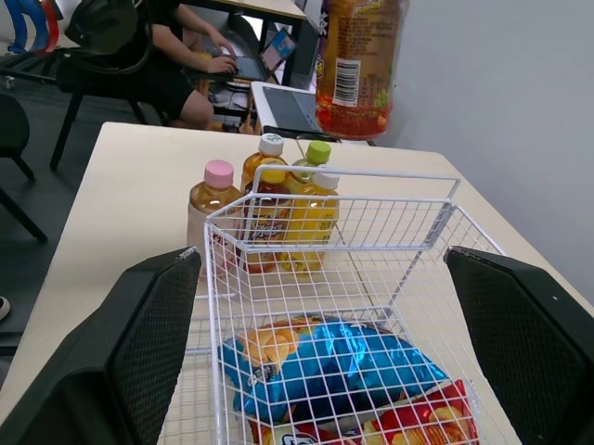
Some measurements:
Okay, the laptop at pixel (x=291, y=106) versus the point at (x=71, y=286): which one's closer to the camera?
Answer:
Closer: the point at (x=71, y=286)
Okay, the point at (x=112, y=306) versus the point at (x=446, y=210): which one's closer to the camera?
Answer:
Closer: the point at (x=112, y=306)
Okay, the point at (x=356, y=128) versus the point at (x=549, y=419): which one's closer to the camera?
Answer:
Closer: the point at (x=549, y=419)
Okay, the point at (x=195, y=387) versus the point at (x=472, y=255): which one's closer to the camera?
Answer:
Closer: the point at (x=472, y=255)
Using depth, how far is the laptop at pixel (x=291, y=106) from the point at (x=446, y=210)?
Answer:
Straight line: 112.5 cm.
